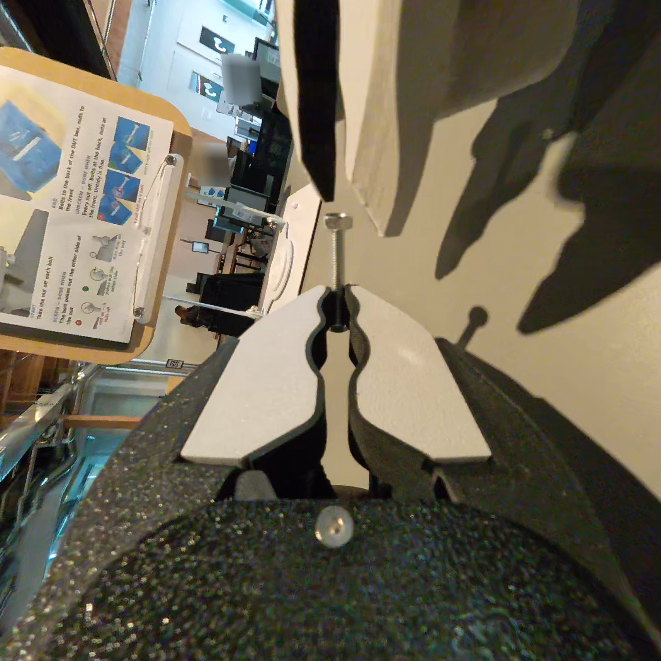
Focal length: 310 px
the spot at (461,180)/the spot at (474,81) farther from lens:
The spot at (461,180)
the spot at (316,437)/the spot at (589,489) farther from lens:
The spot at (589,489)
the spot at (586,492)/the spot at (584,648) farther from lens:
The spot at (586,492)
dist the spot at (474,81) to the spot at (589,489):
12.3 cm
